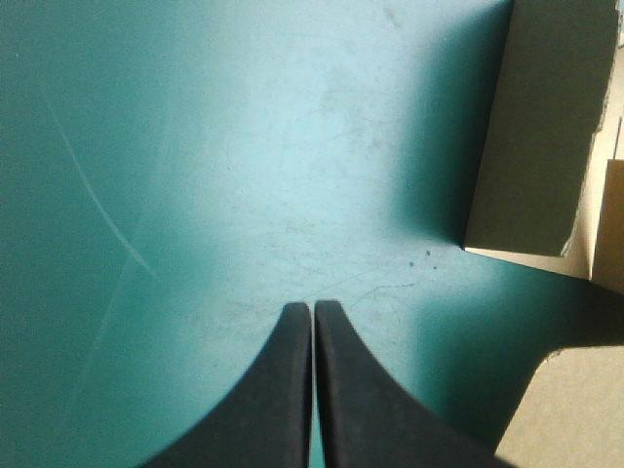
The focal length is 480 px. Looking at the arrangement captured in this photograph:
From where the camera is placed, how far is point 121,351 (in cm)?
26.1

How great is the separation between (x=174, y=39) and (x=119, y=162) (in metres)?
0.074

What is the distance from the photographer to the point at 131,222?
0.861 ft

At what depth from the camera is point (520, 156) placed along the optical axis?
29.1cm

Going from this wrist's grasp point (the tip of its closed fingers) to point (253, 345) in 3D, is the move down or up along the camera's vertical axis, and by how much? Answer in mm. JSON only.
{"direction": "down", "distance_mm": 48}

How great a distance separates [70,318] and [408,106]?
0.231 metres

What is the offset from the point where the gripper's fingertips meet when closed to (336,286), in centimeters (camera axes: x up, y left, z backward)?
(-1.6, -1.6, -17.7)

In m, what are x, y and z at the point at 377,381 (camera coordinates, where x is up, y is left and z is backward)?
(-0.029, -0.012, -0.081)

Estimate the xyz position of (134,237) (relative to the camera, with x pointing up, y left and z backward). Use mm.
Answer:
(-15, 95, -263)

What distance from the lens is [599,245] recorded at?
13.80 inches

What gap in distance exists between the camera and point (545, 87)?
0.286 metres

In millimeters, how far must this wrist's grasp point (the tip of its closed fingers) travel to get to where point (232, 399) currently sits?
46

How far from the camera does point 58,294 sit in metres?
0.252

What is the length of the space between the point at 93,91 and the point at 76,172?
0.044 metres

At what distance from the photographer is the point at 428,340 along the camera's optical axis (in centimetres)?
31.6

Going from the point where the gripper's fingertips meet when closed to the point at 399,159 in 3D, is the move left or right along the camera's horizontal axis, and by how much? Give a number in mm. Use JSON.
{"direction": "right", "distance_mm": 57}

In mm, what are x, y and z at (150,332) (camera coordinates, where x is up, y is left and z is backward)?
(-67, 86, -266)

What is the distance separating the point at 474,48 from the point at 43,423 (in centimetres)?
33.7

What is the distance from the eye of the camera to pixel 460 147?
1.053ft

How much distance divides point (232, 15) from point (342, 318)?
0.740 ft

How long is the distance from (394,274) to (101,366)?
0.177 m

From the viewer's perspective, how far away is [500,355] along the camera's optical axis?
1.091 ft
